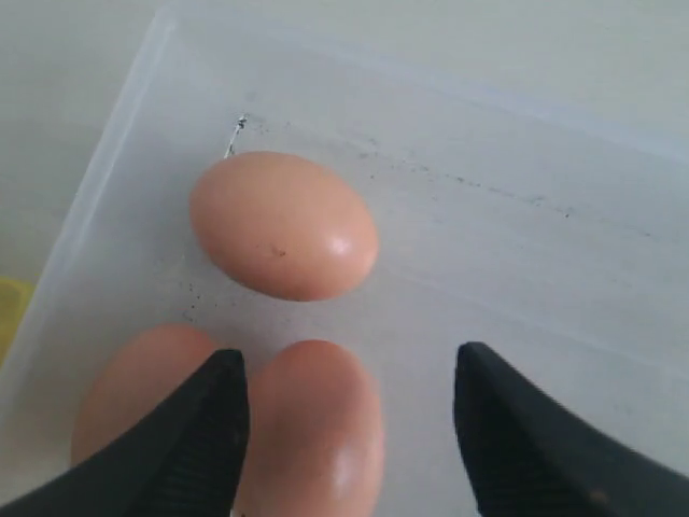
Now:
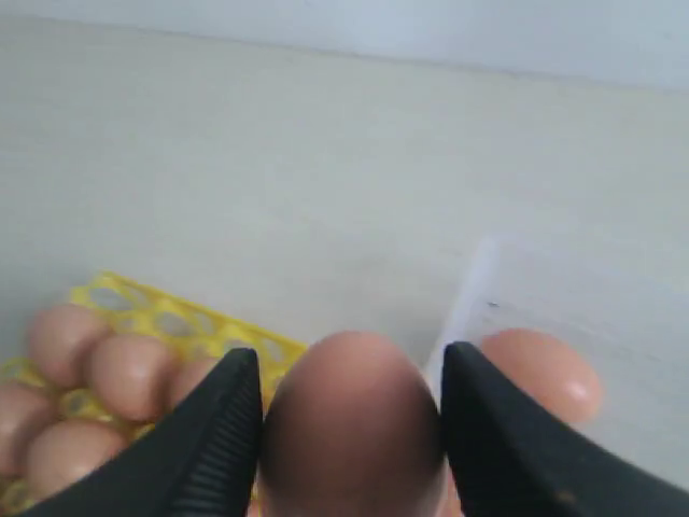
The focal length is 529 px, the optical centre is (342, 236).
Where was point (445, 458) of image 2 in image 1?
on the gripper
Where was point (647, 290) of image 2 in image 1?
[474, 85]
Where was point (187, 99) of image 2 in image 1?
out of view
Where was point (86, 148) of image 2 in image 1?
out of view
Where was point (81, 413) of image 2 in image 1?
out of view
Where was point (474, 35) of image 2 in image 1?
out of view
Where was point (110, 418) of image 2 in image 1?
out of view
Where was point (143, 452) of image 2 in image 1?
on the gripper
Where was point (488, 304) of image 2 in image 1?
[240, 135]
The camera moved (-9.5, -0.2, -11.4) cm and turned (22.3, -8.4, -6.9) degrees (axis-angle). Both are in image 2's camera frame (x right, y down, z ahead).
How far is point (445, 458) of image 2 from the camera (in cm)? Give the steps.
Same point in image 1: it moves with the camera, so can't triangulate
Depth by eye ≈ 11.5 cm
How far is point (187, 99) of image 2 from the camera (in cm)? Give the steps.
Same point in image 1: out of view, so can't triangulate
Depth by eye ≈ 44.3 cm
